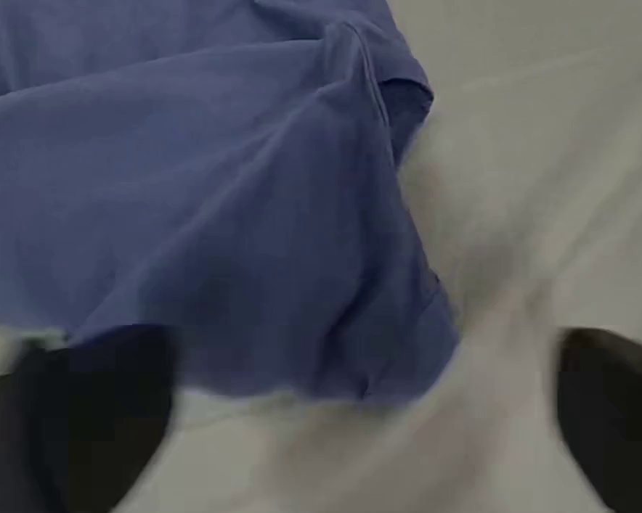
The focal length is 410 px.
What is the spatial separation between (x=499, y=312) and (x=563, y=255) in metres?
0.040

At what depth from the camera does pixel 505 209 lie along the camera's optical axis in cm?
16.9

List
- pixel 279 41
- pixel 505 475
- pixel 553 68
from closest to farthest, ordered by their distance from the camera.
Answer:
pixel 505 475 < pixel 553 68 < pixel 279 41

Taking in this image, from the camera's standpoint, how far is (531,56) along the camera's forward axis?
193 millimetres

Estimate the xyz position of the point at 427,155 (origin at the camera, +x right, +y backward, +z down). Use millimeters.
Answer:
(49, -181, -45)

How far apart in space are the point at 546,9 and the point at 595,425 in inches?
9.69

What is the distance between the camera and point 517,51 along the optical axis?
195mm

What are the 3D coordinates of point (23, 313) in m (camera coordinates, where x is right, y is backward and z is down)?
(-0.169, -0.203, 0.044)

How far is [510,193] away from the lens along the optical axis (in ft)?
0.561

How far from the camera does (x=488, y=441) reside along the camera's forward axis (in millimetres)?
144

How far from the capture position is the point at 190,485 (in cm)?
14.9

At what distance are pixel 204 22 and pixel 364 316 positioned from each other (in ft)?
0.614

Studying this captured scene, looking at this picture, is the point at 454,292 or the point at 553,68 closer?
the point at 454,292

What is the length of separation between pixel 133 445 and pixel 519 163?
0.185 m

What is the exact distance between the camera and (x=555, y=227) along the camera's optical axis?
0.538ft

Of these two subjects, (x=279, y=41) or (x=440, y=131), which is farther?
(x=279, y=41)

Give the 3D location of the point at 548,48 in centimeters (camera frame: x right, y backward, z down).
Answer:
(13.4, -19.3, -11.6)

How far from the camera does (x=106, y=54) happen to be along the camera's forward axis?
0.778ft

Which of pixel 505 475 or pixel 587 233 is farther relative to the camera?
pixel 587 233

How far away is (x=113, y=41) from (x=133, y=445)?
0.260 m

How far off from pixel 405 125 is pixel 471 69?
0.191 feet

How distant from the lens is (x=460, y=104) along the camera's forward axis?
0.615ft

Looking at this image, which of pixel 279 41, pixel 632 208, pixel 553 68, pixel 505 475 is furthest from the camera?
pixel 279 41
